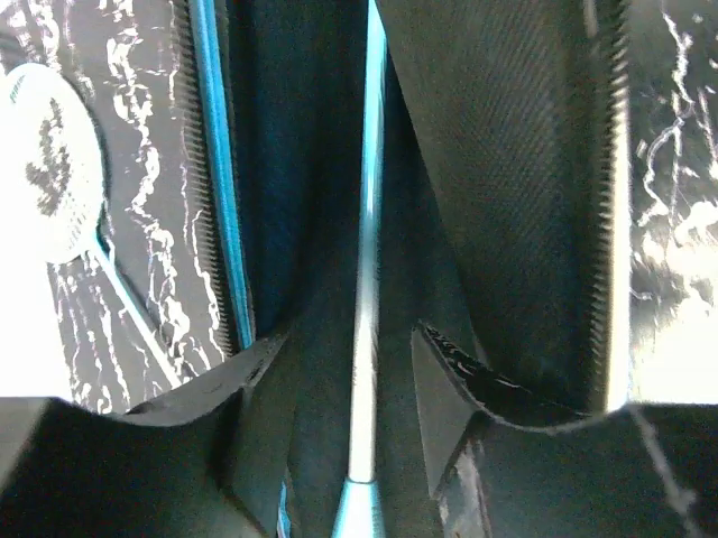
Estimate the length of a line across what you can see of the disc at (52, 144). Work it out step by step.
True size ~ 22.0 cm
Opposite edges: (52, 70), (52, 262)
Size in pixels = 262 - 70 = 192 px
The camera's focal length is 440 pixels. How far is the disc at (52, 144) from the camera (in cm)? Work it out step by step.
Distance from the camera = focal length * true size / size in pixels = 440 * 22.0 / 192 = 50.4 cm
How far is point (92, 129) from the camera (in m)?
0.452
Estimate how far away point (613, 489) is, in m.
0.040
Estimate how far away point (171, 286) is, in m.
0.419
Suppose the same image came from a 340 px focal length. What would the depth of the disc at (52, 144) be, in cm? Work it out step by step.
Distance from the camera = focal length * true size / size in pixels = 340 * 22.0 / 192 = 39.0 cm
